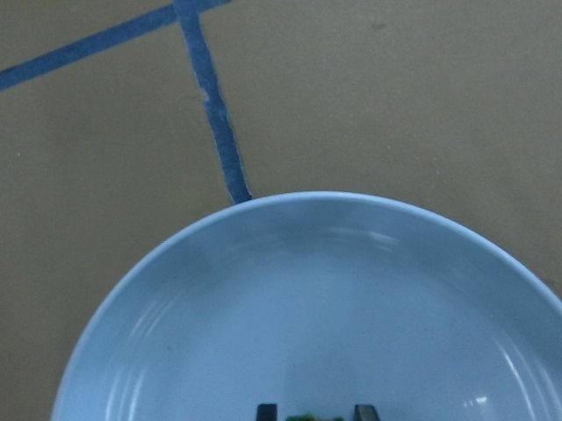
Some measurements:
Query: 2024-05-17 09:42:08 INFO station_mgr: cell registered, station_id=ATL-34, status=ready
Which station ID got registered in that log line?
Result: ATL-34
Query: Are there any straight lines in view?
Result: Yes, there are straight lines near the top left.
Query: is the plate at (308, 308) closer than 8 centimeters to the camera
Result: no
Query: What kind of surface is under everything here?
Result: A plain brownish surface with blue lines
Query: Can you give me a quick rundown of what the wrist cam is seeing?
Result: A round, light blue dish fills the lower part of the view, sitting on a brownish surface marked with blue lines. At the bottom edge there are two dark tips, likely the gripper's, with something small and green between them.
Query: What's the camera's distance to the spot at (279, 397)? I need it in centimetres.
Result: about 16.0 centimeters
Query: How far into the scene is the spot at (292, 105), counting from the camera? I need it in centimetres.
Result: about 17.7 centimeters
